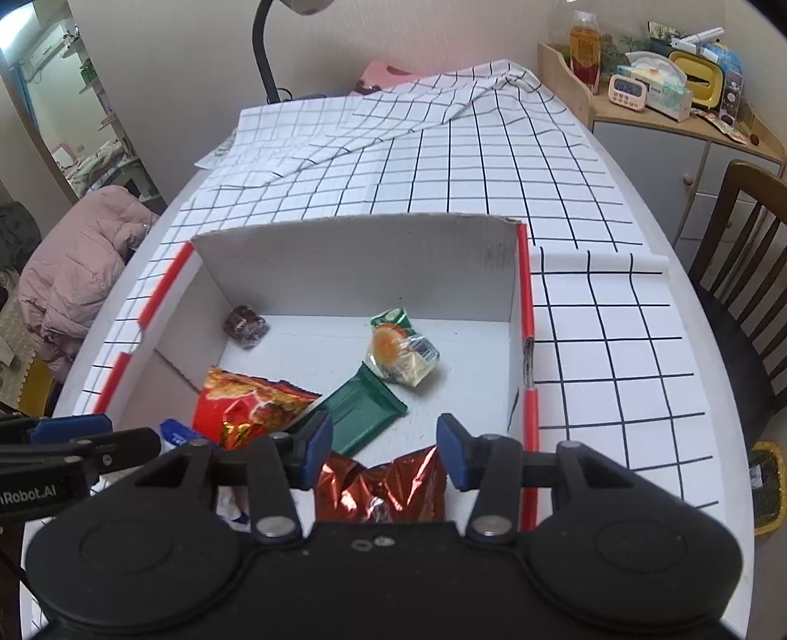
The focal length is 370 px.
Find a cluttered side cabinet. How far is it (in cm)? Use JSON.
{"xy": [648, 160], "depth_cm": 51.7}
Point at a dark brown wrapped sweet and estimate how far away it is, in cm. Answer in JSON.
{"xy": [244, 325], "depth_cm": 32.6}
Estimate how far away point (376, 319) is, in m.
0.297
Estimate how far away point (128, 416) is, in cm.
22.1
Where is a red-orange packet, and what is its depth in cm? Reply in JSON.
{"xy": [246, 403], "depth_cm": 23.2}
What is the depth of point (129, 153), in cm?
227.9
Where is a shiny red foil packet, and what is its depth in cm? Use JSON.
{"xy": [383, 484], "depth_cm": 19.3}
